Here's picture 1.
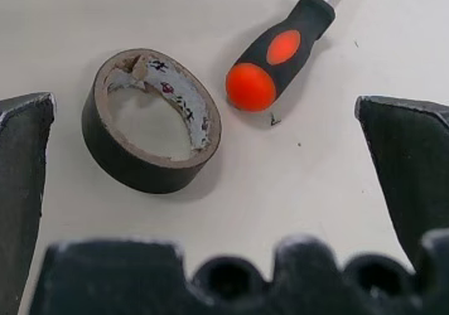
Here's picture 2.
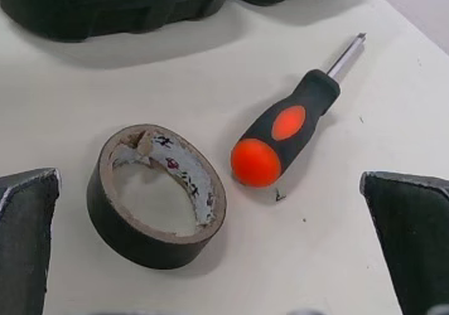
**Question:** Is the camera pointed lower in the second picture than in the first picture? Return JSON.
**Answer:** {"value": "no"}

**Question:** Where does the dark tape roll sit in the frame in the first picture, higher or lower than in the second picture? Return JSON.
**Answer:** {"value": "higher"}

